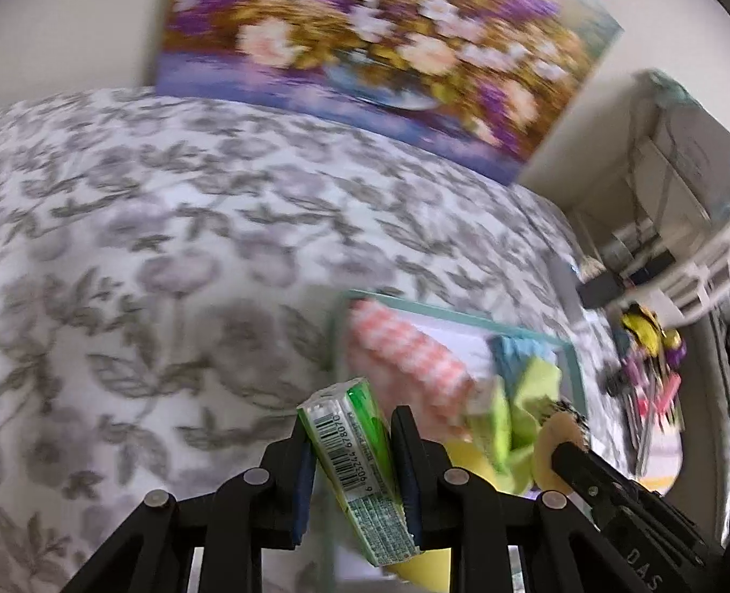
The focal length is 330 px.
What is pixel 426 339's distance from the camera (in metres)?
0.26

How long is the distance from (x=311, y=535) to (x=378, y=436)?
0.15 metres

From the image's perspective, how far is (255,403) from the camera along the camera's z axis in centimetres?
21.1

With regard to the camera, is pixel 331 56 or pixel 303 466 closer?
pixel 303 466

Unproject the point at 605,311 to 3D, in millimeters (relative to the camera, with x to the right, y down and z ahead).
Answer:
(453, 15, 501)

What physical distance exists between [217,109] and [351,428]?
0.43 meters

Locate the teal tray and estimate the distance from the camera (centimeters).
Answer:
[576, 370], 32.9 centimeters

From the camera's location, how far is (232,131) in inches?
13.45

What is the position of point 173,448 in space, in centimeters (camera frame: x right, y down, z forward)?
(-12.6, 9.7, 17.2)

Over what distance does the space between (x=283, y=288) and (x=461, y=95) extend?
0.38 metres

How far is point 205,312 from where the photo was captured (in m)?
0.23

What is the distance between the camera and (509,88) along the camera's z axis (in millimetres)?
386

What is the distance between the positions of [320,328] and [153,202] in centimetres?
19.2

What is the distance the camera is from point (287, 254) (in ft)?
0.92

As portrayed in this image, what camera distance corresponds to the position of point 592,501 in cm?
10.2

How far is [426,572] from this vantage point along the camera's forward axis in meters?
0.14

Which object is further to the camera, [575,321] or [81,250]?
[575,321]

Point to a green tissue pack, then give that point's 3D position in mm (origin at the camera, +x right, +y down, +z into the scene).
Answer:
[353,456], at (-3, 49, 93)

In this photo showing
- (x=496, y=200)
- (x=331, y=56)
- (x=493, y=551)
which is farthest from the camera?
(x=496, y=200)
